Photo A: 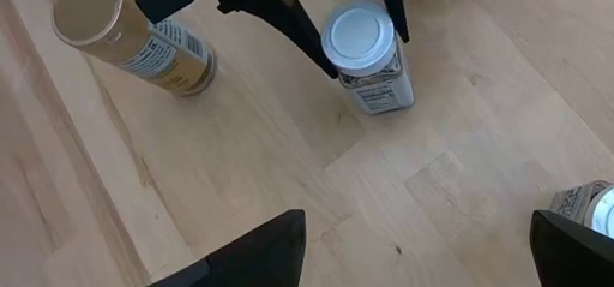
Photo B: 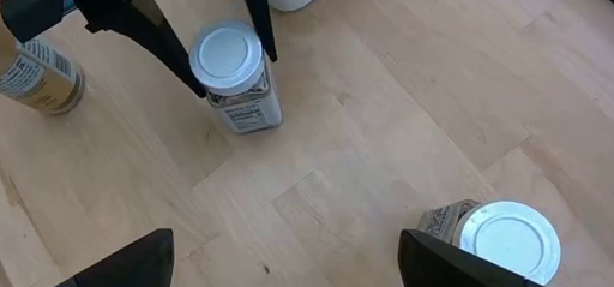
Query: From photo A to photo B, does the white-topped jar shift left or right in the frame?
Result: left
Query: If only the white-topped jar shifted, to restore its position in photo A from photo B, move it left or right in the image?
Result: right
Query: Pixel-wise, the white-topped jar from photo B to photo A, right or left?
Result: right
